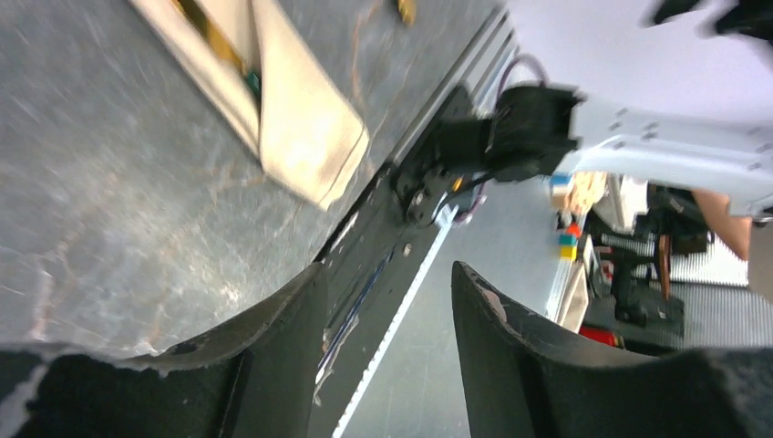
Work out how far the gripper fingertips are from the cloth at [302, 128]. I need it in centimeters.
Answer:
About 17.3 centimetres.
